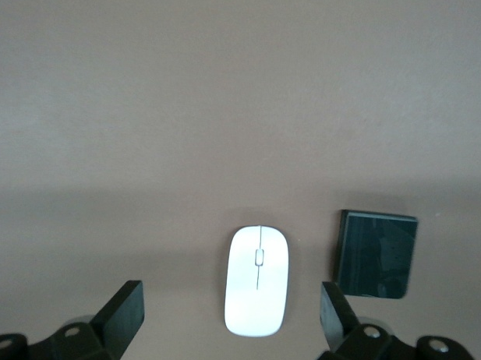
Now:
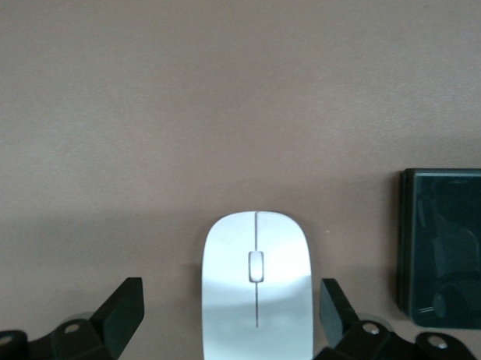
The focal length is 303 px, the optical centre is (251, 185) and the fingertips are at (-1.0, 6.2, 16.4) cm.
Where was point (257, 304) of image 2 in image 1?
[258, 277]
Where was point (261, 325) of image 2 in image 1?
[259, 288]
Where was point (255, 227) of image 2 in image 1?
[260, 235]
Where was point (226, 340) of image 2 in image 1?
[239, 295]
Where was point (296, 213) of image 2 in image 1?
[282, 228]
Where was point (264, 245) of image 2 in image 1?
[264, 246]
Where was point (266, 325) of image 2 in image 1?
[262, 289]
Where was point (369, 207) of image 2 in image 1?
[322, 227]
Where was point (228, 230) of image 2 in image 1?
[245, 235]
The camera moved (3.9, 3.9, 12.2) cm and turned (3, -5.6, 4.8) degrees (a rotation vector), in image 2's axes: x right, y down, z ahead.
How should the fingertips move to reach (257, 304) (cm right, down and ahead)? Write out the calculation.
Match in image 1: (258, 277)
Lens distortion: small
Without the rotation = (258, 277) rotated by (-3, 5.6, -4.8) degrees = (297, 293)
Disparity in x = 297 - 257 = 40 px
Pixels from centre = 297 - 251 = 46 px
Depth = (focal length · move right - pixels from centre · move ahead) / disparity = (303 · 3.9 - 46 · 12.2) / 40 = (1181.7 - 561.2) / 40 = 620.5 / 40 = 15.5 cm
Right of the camera = (x - centre x) · depth / focal length = (257 - 251) · 15.5 / 303 = 0.3 cm
Down from the camera = (y - centre y) · depth / focal length = (304 - 185) · 15.5 / 303 = 6.1 cm
From the fingertips = (right, down, depth) - fingertips = (0.3, 6.1, 15.5) - (-1.0, 6.2, 16.4) = (1.3, -0.1, -0.9) cm
Would the fingertips close on that exact spot? yes
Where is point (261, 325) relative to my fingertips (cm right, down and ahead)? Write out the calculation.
Match in image 1: (259, 288)
Lens distortion: small
Without the rotation = (259, 288) rotated by (-3, 5.6, -4.8) degrees = (299, 305)
Disparity in x = 299 - 261 = 38 px
Pixels from centre = 299 - 251 = 48 px
Depth = (focal length · move right - pixels from centre · move ahead) / disparity = (303 · 3.9 - 48 · 12.2) / 38 = (1181.7 - 585.6) / 38 = 596.1 / 38 = 15.7 cm
Right of the camera = (x - centre x) · depth / focal length = (261 - 251) · 15.7 / 303 = 0.5 cm
Down from the camera = (y - centre y) · depth / focal length = (325 - 185) · 15.7 / 303 = 7.3 cm
From the fingertips = (right, down, depth) - fingertips = (0.5, 7.3, 15.7) - (-1.0, 6.2, 16.4) = (1.5, 1.1, -0.7) cm
Would the fingertips close on that exact spot? yes
